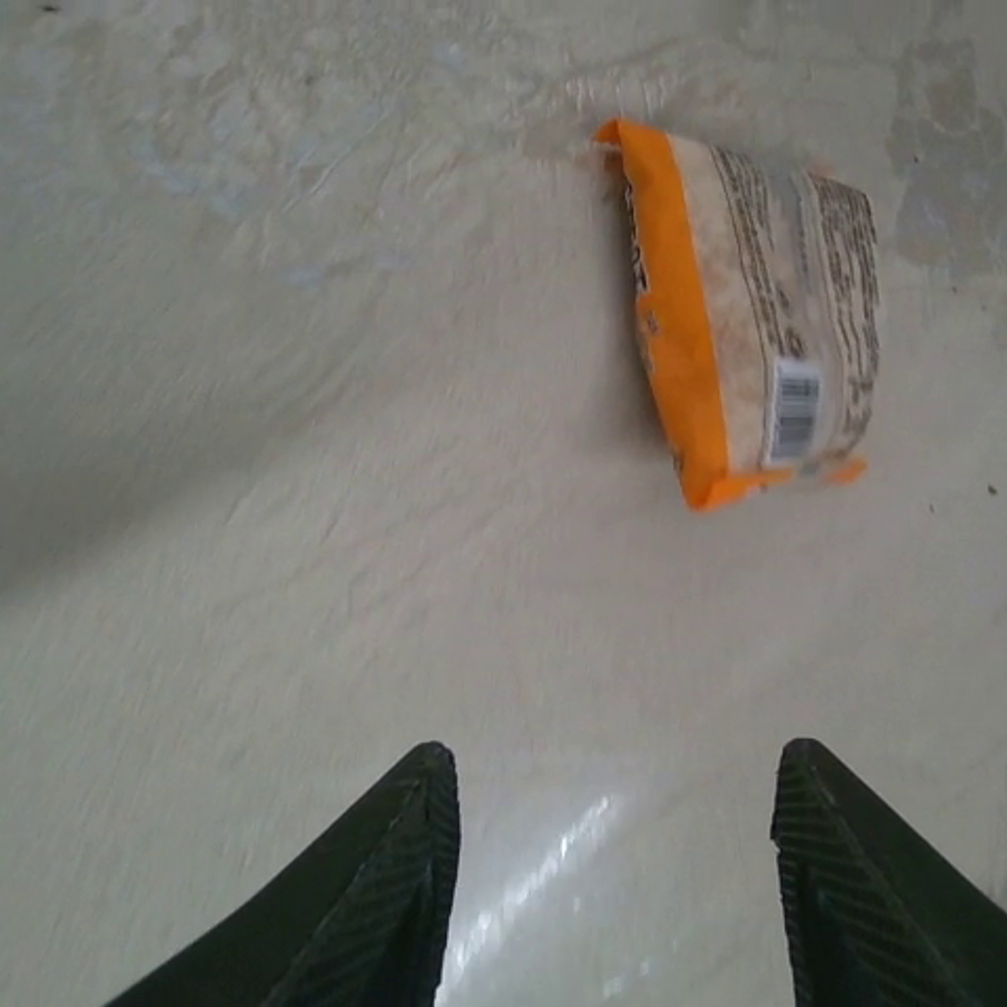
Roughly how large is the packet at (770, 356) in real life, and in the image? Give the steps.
Physical size ~ 7.9 cm
Endpoints: (728, 149), (796, 477)
Size in the image = sqrt((796 - 728)**2 + (477 - 149)**2) = 335 px
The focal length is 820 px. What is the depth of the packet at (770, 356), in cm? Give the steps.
Distance from the camera = focal length * physical size / size in the image = 820 * 7.9 / 335 = 19.3 cm
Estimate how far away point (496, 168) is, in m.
0.18
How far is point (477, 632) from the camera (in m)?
0.17
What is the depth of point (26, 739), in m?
0.13
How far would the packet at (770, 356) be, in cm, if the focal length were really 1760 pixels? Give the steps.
Distance from the camera = focal length * physical size / size in the image = 1760 * 7.9 / 335 = 41.5 cm
